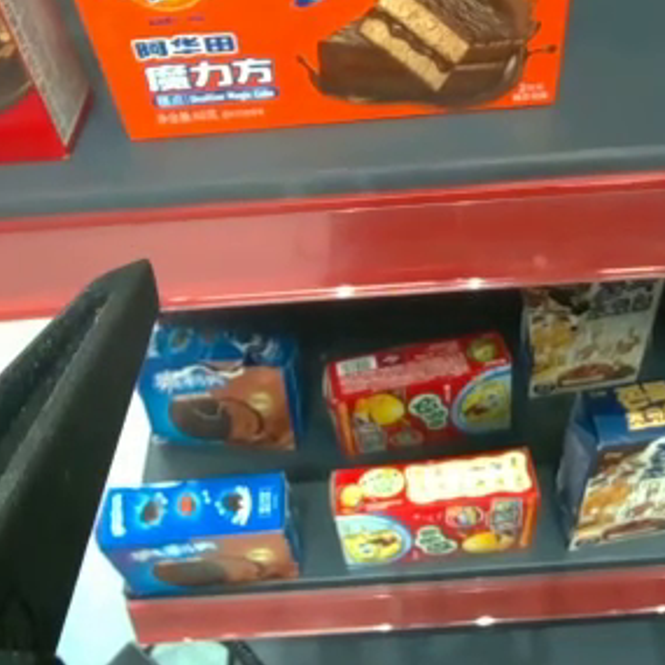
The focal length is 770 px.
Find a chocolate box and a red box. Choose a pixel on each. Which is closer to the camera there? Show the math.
Chocolate box: at (311, 15), depth ≈ 26.4 cm
Red box: at (416, 395), depth ≈ 59.6 cm
Depths: 26.4 < 59.6
Closer to the camera: chocolate box
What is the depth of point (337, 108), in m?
0.293
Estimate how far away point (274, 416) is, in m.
0.606
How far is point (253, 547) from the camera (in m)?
0.554
